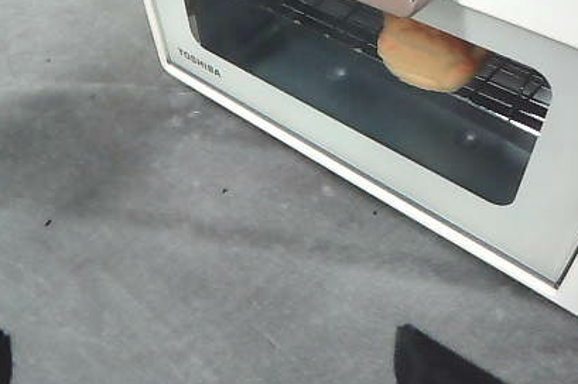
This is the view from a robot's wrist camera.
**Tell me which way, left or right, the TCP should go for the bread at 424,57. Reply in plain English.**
With respect to the fingers, the bread at 424,57 is located on the right.

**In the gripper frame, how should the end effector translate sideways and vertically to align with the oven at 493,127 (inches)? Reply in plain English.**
The alignment correction needed for the oven at 493,127 in the gripper frame is 7.1 inches right and 1.3 inches down.

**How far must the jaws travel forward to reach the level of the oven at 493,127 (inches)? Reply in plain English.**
In the gripper's forward direction, the gap from the tips to the oven at 493,127 measures 11.1 inches.

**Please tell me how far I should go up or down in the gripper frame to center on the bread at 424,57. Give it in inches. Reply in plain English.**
The vertical component of the bread at 424,57's offset from the gripper axis, in the wrist image, is 0.9 inches up.

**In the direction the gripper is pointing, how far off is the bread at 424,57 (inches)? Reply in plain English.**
Moving straight along its axis, the tool tip reaches the level of the bread at 424,57 after 8.1 inches.

